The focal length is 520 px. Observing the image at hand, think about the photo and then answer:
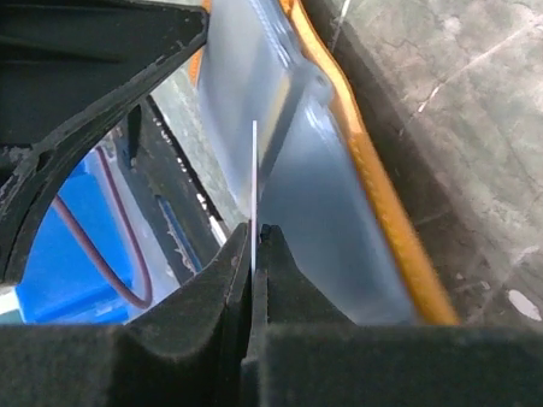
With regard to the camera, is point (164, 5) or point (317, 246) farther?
point (164, 5)

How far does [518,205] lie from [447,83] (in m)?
0.031

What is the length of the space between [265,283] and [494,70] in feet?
0.209

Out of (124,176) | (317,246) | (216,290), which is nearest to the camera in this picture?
(216,290)

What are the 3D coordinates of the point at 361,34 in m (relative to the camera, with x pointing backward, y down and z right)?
(-0.136, -0.045, 0.024)

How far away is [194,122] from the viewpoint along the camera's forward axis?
27.2cm

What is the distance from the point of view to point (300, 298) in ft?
0.297

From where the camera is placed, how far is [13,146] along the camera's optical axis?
0.536ft

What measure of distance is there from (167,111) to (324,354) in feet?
0.940

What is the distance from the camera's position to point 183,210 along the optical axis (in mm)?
336

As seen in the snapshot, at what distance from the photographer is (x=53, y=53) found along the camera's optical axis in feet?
0.575

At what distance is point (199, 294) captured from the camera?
93 millimetres

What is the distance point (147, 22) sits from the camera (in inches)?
7.45

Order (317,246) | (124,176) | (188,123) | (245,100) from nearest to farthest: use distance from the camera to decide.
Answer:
1. (317,246)
2. (245,100)
3. (188,123)
4. (124,176)

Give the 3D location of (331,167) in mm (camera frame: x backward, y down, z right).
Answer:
(-144, -10, 17)

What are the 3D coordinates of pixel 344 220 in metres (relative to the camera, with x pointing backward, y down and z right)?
(-0.145, 0.005, 0.020)

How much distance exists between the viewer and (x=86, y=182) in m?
0.591

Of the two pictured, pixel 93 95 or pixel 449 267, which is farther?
pixel 93 95

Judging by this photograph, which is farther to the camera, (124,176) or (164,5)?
(124,176)

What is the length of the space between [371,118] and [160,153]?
0.221 metres

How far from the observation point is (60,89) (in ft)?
0.584

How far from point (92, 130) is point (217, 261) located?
0.097 meters
